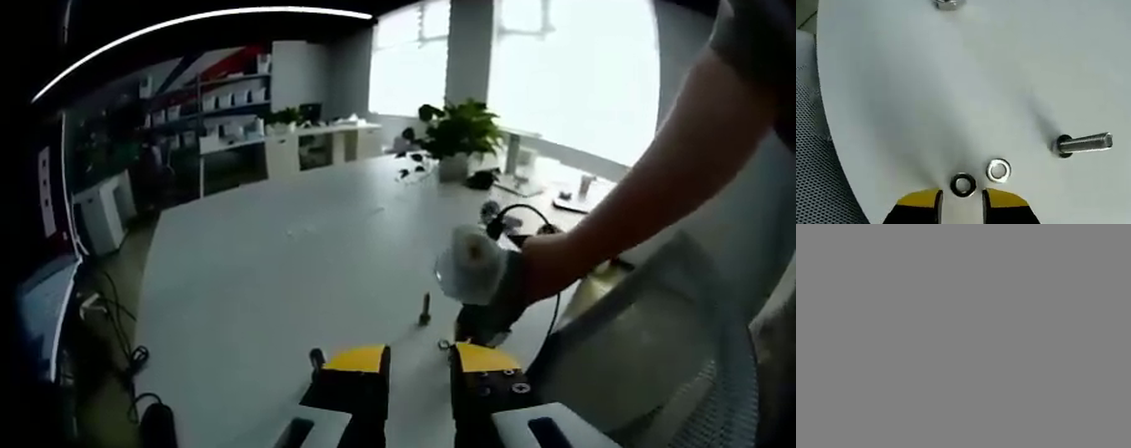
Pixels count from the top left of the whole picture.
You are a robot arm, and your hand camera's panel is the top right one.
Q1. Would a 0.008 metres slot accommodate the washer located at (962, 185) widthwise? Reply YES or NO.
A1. NO.

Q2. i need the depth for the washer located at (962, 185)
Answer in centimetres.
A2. Roughly 12.3 centimetres.

